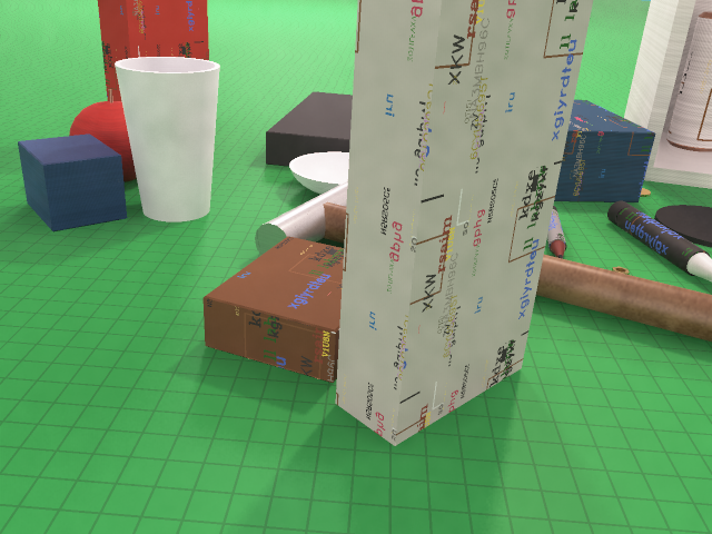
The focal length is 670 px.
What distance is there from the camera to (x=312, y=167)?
575 mm

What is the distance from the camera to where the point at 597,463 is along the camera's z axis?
10.61 inches

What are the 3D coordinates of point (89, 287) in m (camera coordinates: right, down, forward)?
(-0.151, 0.012, 0.379)

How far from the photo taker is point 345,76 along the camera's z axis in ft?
3.531

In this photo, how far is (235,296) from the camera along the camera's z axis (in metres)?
0.319

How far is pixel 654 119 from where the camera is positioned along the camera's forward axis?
24.21 inches

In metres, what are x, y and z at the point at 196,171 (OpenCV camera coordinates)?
(-0.111, -0.066, 0.464)

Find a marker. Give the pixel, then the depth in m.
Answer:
(556,235), 0.463 m

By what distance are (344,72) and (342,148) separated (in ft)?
1.814

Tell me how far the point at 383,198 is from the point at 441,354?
7.2cm

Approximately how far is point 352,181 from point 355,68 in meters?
0.041

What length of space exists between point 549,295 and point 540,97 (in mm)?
164

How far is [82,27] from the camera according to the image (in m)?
1.450

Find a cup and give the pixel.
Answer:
(171, 132)

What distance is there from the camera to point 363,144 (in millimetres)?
239

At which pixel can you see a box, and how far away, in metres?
[72,180], 0.441 metres

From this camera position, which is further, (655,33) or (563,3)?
(655,33)

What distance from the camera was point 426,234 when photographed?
9.24 inches

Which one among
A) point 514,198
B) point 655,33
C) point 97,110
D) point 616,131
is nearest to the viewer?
point 514,198

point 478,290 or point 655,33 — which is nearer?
point 478,290
